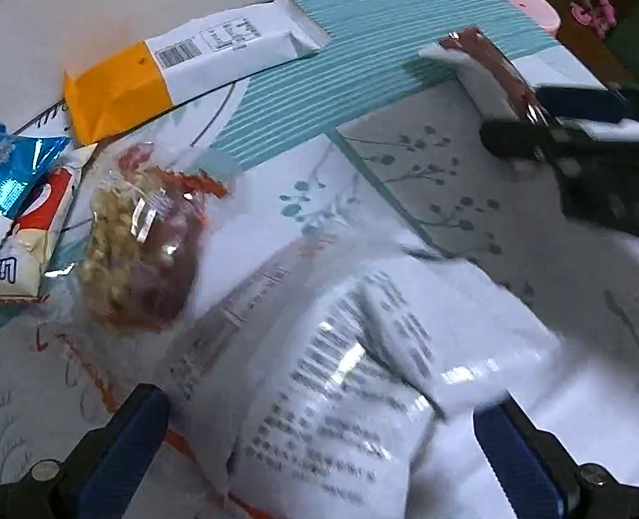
1. If I'm looking through this camera, how far away is the spot at (46, 336)? Roughly is fine. Write numbers in words.
thirteen centimetres
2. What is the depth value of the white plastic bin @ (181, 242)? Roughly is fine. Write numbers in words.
can't see any white plastic bin
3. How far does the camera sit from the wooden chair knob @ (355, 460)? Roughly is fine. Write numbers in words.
not visible
4. I'd like the distance from the camera to the orange-and-white packet @ (183, 68). Roughly is fine. Write numbers in words.
sixteen centimetres
5. The large white snack bag @ (337, 397): less than 3.7 centimetres from camera?
no
6. From this vantage point, how far off is the blue packet? Roughly is fine. Write numbers in words.
twelve centimetres
